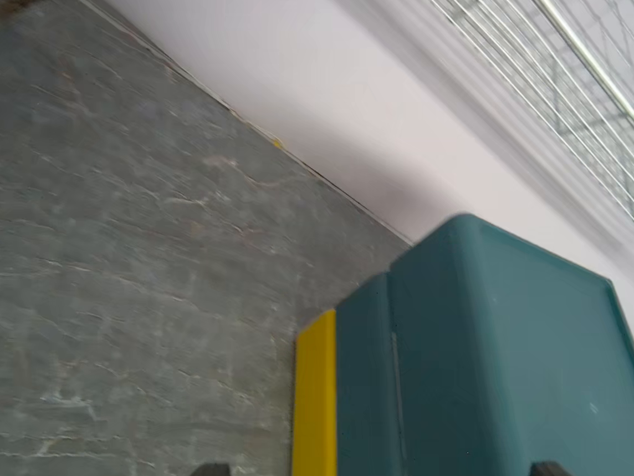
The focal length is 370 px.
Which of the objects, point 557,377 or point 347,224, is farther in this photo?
point 347,224

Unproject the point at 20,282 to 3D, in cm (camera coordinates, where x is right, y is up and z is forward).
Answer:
(-20.7, -3.2, 29.9)

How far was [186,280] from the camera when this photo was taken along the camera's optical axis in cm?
35.3

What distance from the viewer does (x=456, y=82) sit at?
1.296 ft

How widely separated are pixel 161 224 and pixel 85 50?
18.7 cm

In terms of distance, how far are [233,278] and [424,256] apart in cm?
21.2

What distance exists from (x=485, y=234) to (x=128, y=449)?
27.9 cm

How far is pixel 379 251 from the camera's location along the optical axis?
0.489 m

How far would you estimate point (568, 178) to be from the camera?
0.425 metres

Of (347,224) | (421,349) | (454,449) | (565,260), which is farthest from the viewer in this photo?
(347,224)

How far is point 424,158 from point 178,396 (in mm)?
357

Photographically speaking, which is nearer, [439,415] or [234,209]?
[439,415]

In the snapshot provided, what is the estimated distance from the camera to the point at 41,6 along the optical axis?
0.420 metres

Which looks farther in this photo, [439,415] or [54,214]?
[54,214]

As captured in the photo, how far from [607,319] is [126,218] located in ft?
1.291

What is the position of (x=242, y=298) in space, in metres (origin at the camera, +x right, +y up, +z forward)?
(-0.068, -0.056, 0.370)

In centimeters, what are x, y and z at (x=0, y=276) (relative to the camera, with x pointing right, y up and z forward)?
(-21.7, -2.7, 29.5)

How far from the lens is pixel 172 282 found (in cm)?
34.7

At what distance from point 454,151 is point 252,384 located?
334 mm

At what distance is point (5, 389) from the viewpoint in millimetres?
266

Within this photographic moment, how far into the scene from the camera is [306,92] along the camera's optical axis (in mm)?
450

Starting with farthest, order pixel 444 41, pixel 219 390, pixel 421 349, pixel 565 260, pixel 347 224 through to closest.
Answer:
1. pixel 347 224
2. pixel 444 41
3. pixel 219 390
4. pixel 565 260
5. pixel 421 349

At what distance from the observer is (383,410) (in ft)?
0.714
